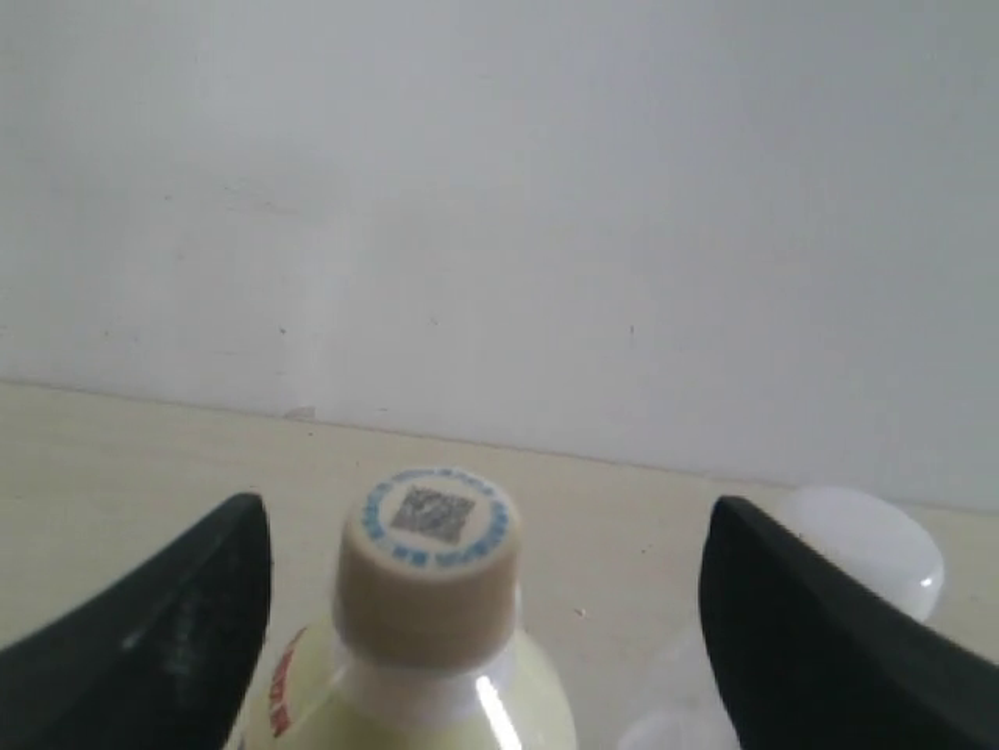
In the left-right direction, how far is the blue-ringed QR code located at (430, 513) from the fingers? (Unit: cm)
It comes to 1.1 cm left.
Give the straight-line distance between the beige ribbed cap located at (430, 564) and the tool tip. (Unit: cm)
Around 1.0 cm to the beige ribbed cap located at (430, 564).
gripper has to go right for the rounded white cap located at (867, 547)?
yes
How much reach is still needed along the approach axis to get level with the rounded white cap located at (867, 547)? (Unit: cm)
2.4 cm.
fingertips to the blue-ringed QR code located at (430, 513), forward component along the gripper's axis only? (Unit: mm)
8 mm from the fingertips.
